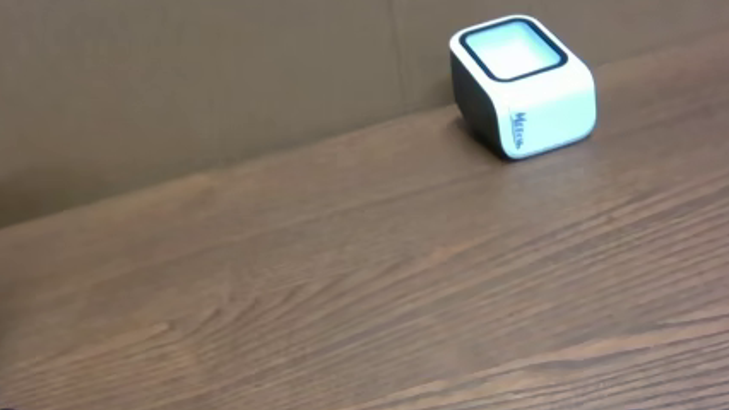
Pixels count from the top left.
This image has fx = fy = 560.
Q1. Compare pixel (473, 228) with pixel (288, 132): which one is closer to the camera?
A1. Pixel (473, 228)

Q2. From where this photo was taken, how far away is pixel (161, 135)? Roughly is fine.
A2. 24 inches

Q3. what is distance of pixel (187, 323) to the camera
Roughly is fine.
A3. 15 inches

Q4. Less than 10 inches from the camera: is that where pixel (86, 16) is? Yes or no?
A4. No

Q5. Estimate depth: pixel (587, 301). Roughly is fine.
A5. 13 inches

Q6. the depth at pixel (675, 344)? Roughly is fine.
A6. 12 inches

